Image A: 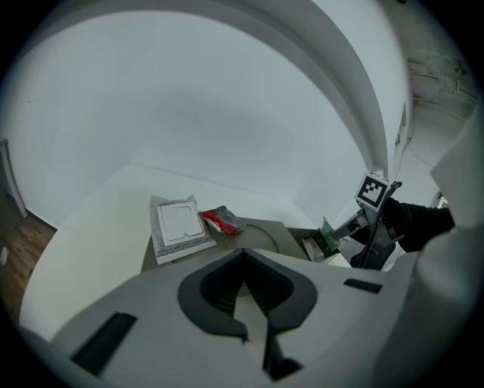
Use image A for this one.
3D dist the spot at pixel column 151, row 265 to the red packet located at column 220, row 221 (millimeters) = 96
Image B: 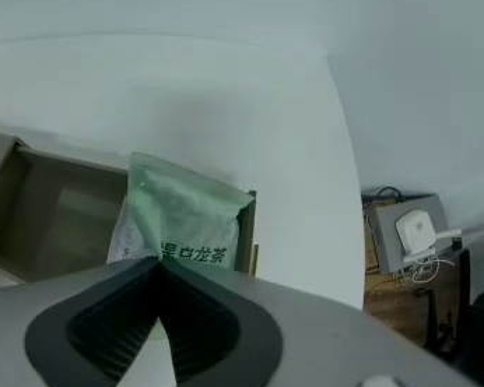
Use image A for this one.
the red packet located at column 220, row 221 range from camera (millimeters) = 152
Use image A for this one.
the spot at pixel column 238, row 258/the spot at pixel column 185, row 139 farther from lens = spot at pixel column 185, row 139
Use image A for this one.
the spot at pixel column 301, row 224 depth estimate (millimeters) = 448
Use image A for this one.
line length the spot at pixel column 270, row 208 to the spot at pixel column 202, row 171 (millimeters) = 299
